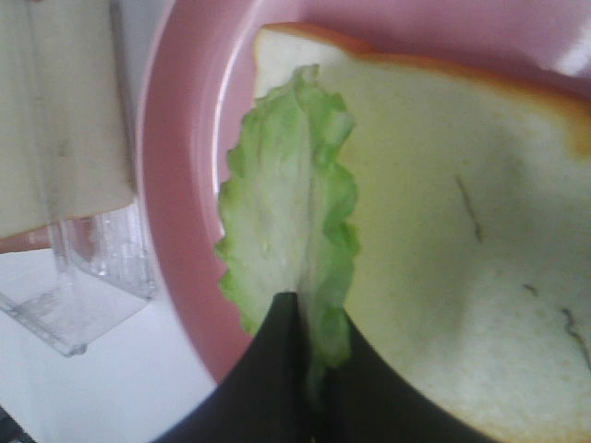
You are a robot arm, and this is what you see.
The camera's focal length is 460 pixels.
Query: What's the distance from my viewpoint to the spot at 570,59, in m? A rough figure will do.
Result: Looks like 0.11 m.
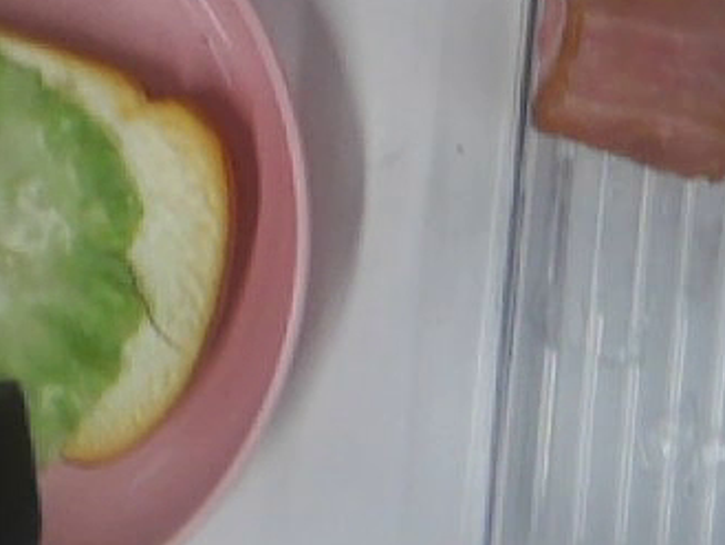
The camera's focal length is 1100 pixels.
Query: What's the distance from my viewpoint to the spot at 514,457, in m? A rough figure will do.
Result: Looks like 0.30 m.
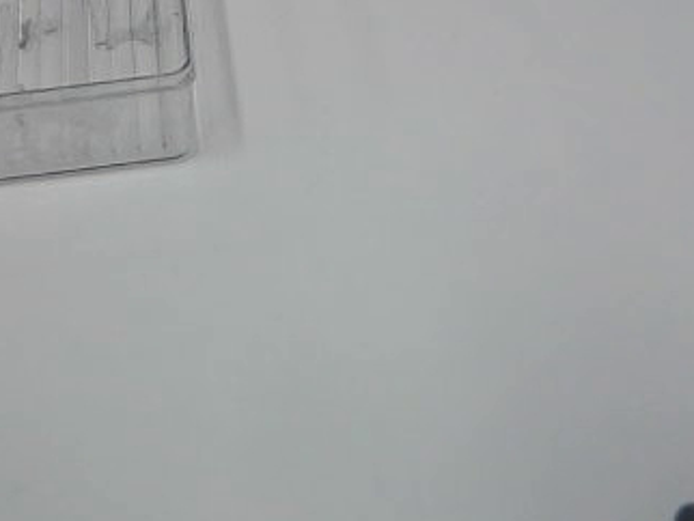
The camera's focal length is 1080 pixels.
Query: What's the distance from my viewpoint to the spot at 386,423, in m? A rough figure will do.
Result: Looks like 0.37 m.
